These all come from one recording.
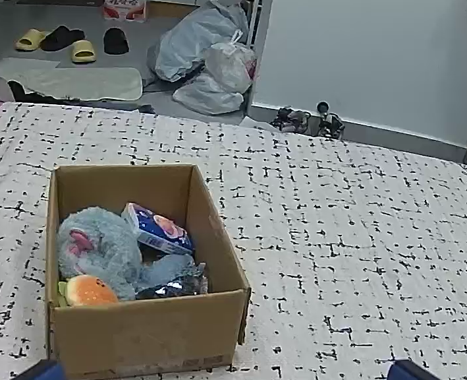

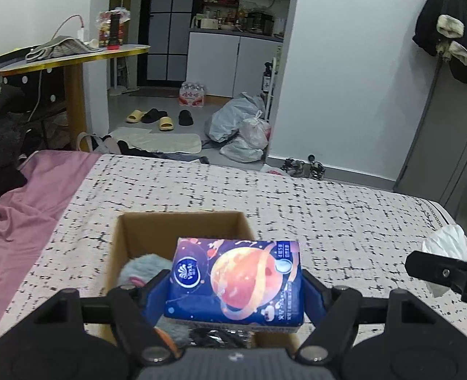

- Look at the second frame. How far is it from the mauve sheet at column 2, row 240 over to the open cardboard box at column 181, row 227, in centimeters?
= 35.2
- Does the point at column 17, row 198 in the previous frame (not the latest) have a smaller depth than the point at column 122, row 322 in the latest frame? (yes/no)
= No.
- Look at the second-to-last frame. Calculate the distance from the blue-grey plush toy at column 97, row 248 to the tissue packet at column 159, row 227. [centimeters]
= 8.3
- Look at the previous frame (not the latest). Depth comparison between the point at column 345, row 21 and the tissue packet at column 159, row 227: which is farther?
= point at column 345, row 21
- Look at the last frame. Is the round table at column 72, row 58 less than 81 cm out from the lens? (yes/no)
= Yes.
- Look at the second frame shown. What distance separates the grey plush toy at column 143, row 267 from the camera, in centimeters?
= 25.3
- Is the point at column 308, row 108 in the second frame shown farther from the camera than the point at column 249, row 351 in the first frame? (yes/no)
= Yes.
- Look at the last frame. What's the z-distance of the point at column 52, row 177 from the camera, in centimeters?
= 51.4
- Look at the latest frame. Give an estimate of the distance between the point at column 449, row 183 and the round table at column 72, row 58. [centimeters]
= 165.4
